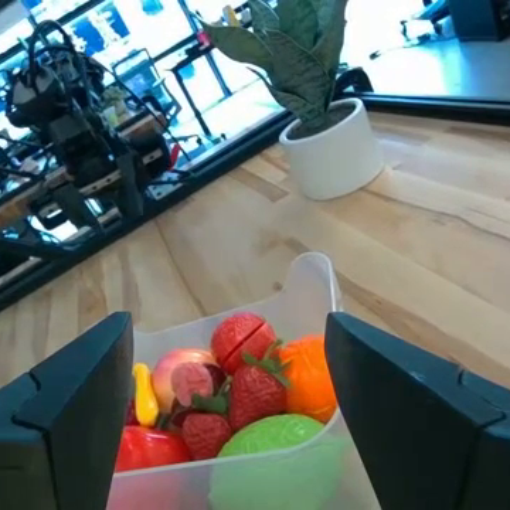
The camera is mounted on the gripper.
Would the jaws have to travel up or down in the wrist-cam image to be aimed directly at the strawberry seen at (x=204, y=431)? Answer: down
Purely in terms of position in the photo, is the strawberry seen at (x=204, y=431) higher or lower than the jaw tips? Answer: lower
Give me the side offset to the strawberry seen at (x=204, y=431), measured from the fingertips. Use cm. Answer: 0.6 centimeters to the left
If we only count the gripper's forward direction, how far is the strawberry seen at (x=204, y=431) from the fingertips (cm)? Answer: 11.3 centimeters
